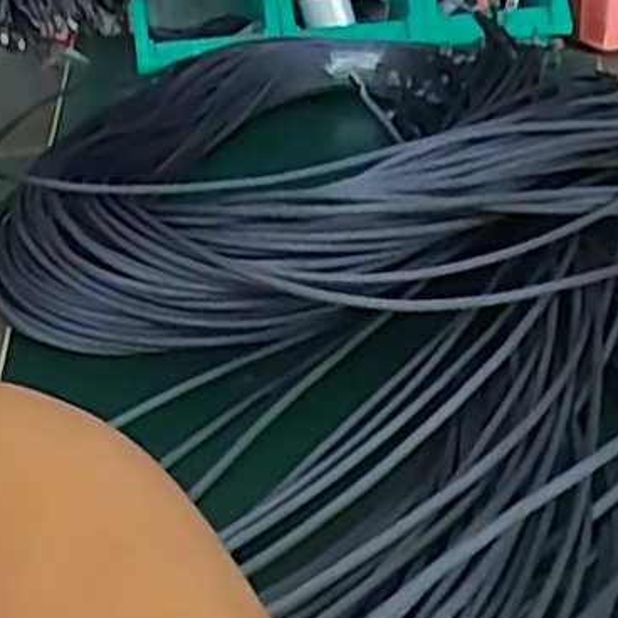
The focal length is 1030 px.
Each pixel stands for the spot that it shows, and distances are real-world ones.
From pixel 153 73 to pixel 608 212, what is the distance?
1.685ft

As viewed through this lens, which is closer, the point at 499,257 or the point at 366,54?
the point at 499,257

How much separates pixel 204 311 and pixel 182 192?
0.056m

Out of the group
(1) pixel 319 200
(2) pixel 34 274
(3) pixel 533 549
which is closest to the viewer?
(3) pixel 533 549

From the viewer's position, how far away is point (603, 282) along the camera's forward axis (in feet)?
1.407

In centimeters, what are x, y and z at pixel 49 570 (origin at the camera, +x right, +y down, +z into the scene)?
(-6.0, 6.1, 24.0)

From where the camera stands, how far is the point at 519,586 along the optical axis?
32.7 centimetres

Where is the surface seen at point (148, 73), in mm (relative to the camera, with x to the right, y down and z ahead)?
(-139, -206, 885)

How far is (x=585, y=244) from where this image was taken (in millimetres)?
458

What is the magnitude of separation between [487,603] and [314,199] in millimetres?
184

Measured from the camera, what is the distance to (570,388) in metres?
0.388

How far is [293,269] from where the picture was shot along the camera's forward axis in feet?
1.447

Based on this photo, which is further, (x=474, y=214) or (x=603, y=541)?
(x=474, y=214)

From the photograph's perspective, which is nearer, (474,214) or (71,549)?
(71,549)

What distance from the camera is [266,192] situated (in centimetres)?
45.0

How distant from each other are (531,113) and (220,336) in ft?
0.677

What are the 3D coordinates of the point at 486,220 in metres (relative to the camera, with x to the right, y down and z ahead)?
(0.074, -0.037, 0.440)

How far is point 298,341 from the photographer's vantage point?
0.462m

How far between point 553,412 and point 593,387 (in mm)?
39

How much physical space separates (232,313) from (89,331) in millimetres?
73

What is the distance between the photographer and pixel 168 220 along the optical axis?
44.4 centimetres

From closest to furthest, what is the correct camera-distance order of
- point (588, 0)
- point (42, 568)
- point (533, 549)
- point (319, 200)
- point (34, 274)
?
point (42, 568) < point (533, 549) < point (319, 200) < point (34, 274) < point (588, 0)

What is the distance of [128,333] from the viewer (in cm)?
47.1
